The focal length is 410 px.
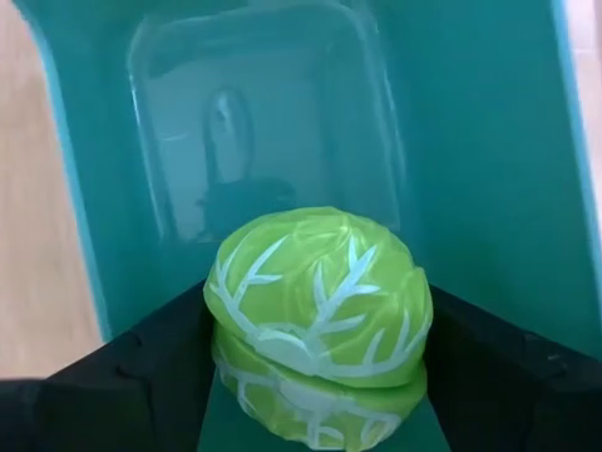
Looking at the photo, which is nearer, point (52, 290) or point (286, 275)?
point (286, 275)

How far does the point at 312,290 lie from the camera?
0.083 m

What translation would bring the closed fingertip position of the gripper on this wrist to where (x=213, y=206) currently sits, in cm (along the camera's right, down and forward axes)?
(-3.2, -2.6, 1.7)

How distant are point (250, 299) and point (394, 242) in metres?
0.034

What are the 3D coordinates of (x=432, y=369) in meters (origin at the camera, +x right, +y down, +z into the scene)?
(0.029, 0.032, 0.092)

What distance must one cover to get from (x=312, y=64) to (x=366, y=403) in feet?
0.325

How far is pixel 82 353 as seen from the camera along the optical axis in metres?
0.123

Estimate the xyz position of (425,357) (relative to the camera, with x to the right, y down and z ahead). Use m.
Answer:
(0.028, 0.030, 0.093)

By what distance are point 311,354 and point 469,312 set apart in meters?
0.034

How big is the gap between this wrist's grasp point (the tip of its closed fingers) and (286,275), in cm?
2.9

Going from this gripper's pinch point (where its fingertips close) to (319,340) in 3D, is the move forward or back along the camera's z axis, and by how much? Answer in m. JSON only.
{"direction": "back", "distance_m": 0.026}

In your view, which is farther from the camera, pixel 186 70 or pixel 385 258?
pixel 186 70

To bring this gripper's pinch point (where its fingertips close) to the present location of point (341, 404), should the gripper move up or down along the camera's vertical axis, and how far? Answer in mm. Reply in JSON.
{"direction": "down", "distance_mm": 18}

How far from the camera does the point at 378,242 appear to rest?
0.291 feet

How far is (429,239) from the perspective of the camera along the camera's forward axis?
0.128m

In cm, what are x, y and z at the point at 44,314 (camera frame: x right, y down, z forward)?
(-8.0, 2.8, 12.1)

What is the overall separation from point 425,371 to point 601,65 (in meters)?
0.131

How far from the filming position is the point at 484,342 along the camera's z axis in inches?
2.88

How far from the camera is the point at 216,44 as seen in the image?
0.411 feet

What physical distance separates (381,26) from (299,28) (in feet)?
0.087

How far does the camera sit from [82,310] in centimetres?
12.3

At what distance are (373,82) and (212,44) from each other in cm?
5.2

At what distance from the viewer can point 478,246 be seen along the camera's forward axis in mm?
109

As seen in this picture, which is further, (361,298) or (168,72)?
(168,72)

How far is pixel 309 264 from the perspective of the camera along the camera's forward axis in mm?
84
